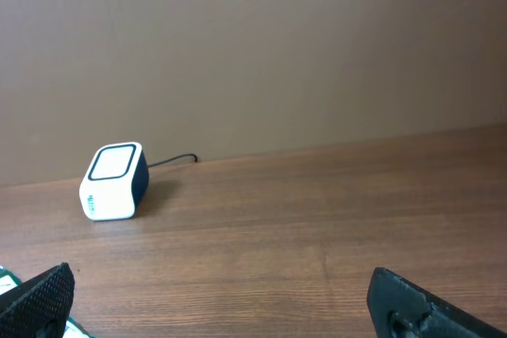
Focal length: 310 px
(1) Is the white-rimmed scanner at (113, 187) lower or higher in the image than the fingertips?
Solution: higher
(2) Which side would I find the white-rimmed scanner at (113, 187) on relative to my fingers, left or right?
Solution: left
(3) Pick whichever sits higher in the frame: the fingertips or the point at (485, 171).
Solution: the point at (485, 171)
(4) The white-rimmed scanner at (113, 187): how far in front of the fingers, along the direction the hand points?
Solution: approximately 34.7 cm
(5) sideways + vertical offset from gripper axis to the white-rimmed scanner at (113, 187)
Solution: left 16.9 cm, down 15.2 cm
